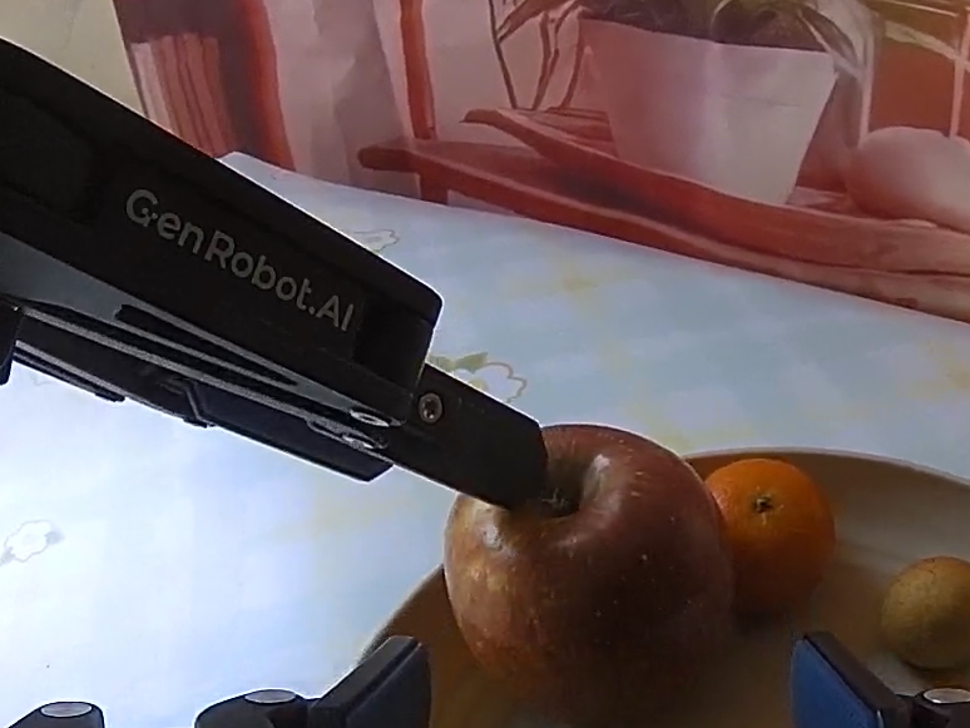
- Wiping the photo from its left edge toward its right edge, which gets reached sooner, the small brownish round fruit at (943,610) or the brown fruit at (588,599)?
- The brown fruit.
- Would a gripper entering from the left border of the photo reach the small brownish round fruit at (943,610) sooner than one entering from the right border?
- No.
